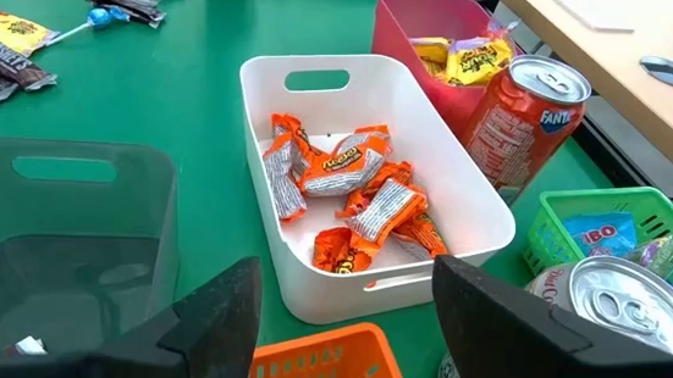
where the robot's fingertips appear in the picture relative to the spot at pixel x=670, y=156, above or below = below
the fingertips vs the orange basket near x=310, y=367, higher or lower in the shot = higher
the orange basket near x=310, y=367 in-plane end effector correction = left by 0.9 cm; down by 9.4 cm
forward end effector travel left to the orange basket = 7.1 cm
